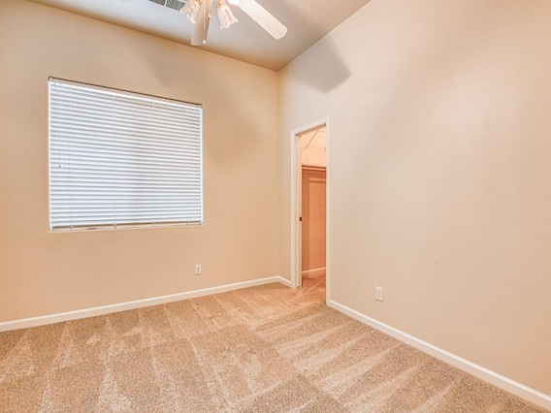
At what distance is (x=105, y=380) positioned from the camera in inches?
72.8

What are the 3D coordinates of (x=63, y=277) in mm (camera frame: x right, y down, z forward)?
(-2068, 699, 2750)

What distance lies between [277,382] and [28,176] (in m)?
2.82

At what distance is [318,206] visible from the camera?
4.34 metres

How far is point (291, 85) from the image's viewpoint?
11.9 ft

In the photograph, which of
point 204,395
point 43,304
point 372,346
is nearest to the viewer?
point 204,395

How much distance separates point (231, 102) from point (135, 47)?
1161 millimetres

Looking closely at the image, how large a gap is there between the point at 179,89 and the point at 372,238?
2.77 m

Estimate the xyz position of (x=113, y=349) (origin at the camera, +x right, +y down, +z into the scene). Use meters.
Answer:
(-1.30, 1.15, 2.23)

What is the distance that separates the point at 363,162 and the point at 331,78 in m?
1.08

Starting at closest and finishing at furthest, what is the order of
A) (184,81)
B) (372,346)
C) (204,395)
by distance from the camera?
(204,395)
(372,346)
(184,81)

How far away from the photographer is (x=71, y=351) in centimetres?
221

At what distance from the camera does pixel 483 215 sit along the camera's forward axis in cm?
173

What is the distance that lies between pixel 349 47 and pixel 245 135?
5.39 feet

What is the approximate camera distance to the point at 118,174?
2992 millimetres

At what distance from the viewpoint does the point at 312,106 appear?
10.6 feet

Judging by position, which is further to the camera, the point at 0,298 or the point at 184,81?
the point at 184,81

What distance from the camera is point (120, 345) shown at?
90.3 inches

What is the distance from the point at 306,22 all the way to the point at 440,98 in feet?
5.37

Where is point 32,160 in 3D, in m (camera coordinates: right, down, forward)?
(-2.24, -0.43, 2.61)

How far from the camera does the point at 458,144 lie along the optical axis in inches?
73.2

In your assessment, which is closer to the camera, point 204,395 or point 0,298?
point 204,395

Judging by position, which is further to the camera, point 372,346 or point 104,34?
point 104,34
